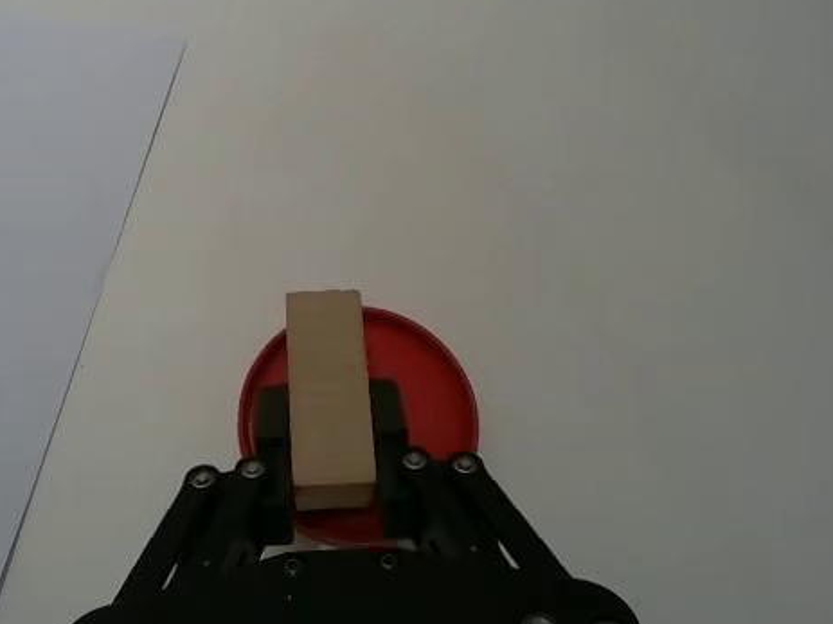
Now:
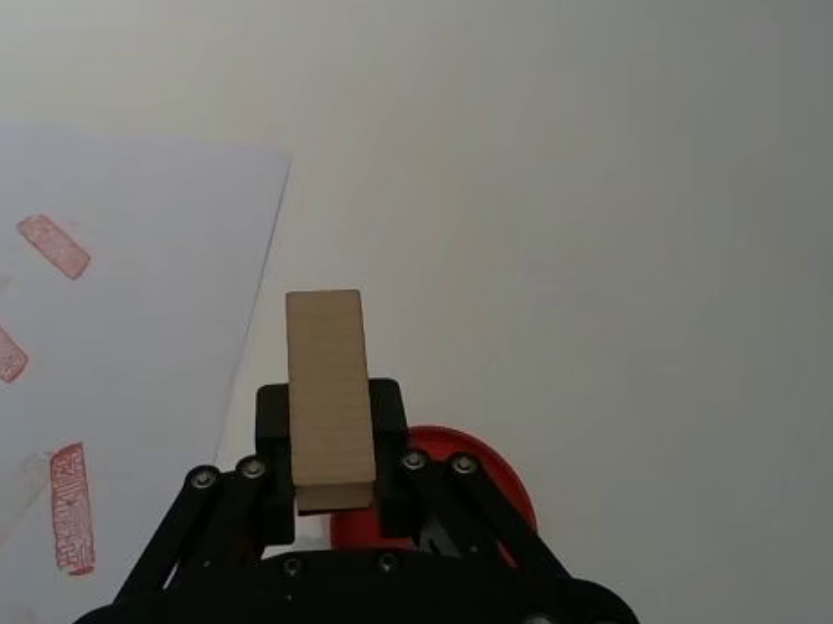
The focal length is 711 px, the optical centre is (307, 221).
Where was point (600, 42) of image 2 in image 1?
out of view
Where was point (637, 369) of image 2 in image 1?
[562, 261]
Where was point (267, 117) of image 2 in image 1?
[159, 4]
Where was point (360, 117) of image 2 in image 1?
[264, 6]
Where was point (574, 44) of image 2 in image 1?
out of view
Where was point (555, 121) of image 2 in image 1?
[476, 13]
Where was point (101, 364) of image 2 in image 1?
out of view
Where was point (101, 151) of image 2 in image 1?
out of view
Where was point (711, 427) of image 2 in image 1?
[642, 319]
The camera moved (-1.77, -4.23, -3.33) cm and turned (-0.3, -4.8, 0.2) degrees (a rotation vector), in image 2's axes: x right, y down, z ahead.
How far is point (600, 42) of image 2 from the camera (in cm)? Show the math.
Same point in image 1: out of view, so can't triangulate
Depth: about 33.6 cm
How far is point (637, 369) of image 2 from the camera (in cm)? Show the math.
Same point in image 1: (562, 261)
Lens distortion: small
Corrected for the turn = (562, 261) rotated by (0.3, 4.8, -0.2) degrees = (632, 258)
Parallax in y = 258 - 369 = -111 px
Pixels from centre = 258 - 221 = 37 px
Depth = (focal length * move down - pixels from centre * move ahead) / parallax = (711 * (-4.23) - 37 * (-3.33)) / (-111) = (-3007.53 - (-123.21)) / (-111) = -2884.32 / (-111) = 26.0 cm
